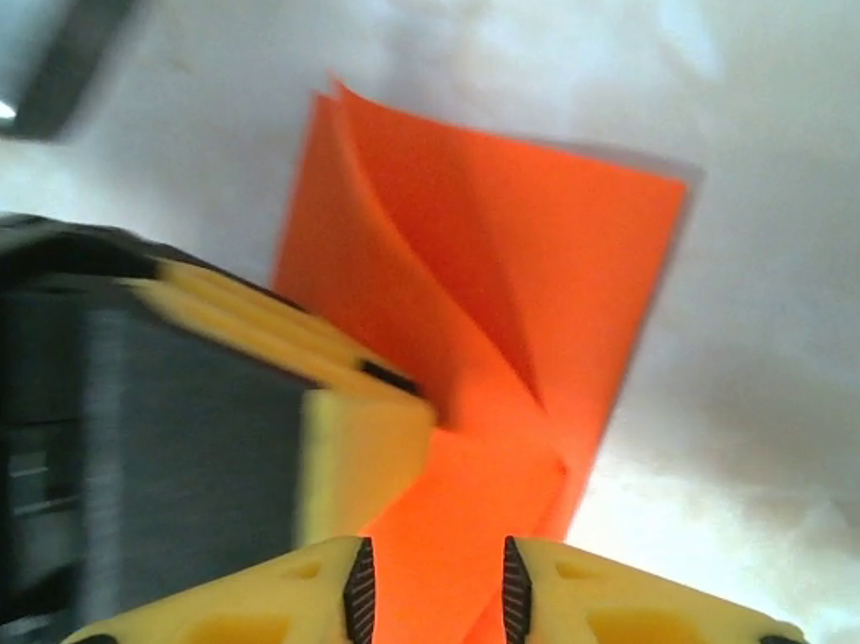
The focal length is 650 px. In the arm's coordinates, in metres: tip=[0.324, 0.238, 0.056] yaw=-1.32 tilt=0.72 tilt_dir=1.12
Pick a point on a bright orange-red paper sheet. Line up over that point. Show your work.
Bright orange-red paper sheet: pixel (492, 260)
Where the gripper would land: (565, 494)
Offset right in the picture ≈ -0.015 m
Offset up in the picture ≈ 0.048 m
Picture right, in the arm's axes = (cos(yaw), sin(yaw)) = (cos(-1.32), sin(-1.32)) = (0.248, -0.969)
Picture up, in the arm's axes = (-sin(yaw), cos(yaw)) = (0.969, 0.248)
Move = offset right × picture right + offset up × picture up = -0.015 × (0.248, -0.969) + 0.048 × (0.969, 0.248) = (0.043, 0.026) m
New position = tip + move = (0.324, 0.238) + (0.043, 0.026) = (0.367, 0.264) m
Distance to move = √(0.043² + 0.026²) = 0.050 m
Lined up to begin with (within 0.02 m)? 0.050 ≥ 0.02, so no
